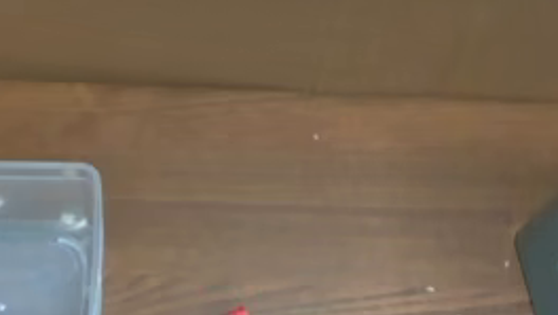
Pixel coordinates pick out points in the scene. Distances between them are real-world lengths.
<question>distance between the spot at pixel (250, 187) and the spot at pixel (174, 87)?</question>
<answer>16.5 cm</answer>
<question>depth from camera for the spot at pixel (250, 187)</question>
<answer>73.6 cm</answer>
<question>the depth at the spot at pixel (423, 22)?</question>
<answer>76.6 cm</answer>
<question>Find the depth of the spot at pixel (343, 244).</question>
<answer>70.7 cm</answer>
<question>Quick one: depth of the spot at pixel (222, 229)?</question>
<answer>69.8 cm</answer>
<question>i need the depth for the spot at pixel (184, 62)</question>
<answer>78.8 cm</answer>
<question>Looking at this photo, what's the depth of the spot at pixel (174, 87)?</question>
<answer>81.1 cm</answer>
